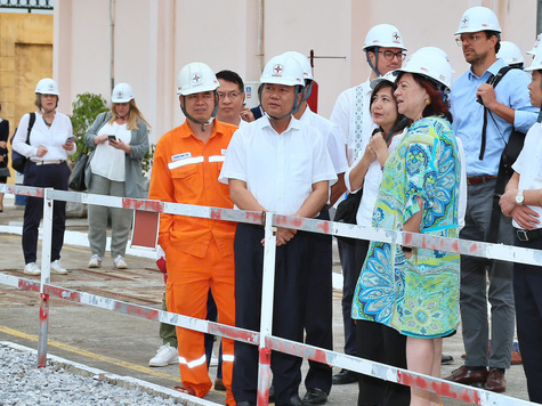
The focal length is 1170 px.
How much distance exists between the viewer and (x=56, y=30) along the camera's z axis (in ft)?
86.8

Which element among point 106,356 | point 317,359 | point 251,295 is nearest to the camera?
point 317,359

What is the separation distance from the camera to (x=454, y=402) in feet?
22.2

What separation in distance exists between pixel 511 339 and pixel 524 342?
122 centimetres

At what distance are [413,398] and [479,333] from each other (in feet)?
4.79

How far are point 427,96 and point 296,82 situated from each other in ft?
2.85

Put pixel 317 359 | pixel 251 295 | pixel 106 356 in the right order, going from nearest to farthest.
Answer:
pixel 317 359 → pixel 251 295 → pixel 106 356

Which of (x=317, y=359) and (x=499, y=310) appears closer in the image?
(x=317, y=359)

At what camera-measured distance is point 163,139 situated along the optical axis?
22.4 feet

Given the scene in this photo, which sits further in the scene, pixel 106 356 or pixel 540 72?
pixel 106 356

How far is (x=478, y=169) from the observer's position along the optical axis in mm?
6901

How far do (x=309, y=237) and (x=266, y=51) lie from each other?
13.3 metres

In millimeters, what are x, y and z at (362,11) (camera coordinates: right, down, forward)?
(1307, -2738, 16754)

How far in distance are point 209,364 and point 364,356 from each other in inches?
64.7

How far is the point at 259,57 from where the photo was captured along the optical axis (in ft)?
63.7

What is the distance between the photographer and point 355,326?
20.9ft

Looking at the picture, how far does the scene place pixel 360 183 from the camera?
6.62 meters

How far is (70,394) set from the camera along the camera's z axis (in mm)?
6687

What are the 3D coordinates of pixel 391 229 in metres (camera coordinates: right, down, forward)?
(0.56, 0.12, 5.38)

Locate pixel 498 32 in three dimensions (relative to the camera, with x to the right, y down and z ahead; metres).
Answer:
(1.36, -1.02, 6.98)

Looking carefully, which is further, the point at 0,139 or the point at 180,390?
the point at 0,139

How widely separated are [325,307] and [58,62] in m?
20.9

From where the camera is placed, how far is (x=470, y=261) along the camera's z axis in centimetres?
709
